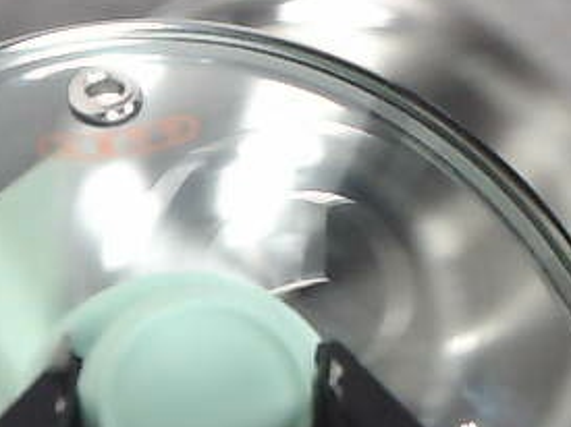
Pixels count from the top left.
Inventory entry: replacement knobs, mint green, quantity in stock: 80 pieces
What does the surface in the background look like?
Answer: A blurry, greyish surface
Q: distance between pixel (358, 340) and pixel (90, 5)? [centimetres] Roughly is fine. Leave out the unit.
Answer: 28
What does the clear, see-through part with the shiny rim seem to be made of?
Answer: It seems to be made of clear glass.
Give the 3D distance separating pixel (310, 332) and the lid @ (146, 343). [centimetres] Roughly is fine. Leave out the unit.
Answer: 2
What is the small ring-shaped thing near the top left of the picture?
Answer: A metal-rimmed steam vent
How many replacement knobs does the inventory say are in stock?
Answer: The inventory lists 80 pieces in stock.
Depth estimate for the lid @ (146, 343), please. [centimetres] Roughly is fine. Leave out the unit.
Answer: 11
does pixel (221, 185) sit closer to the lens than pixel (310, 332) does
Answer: No
